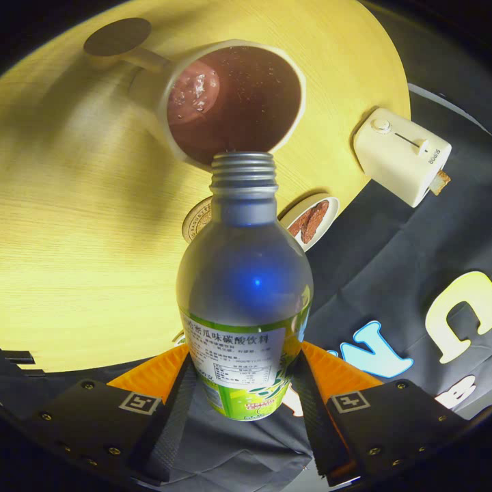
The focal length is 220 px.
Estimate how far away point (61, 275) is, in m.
0.203
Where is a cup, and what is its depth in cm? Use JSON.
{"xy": [233, 102], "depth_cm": 13.8}
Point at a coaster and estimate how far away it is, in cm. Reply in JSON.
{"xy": [197, 219], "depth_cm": 28.1}
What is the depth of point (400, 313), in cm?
55.3
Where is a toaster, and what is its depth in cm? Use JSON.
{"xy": [400, 154], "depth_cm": 28.2}
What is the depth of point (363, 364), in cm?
59.5
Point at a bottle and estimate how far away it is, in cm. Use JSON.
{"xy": [244, 273], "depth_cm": 8.0}
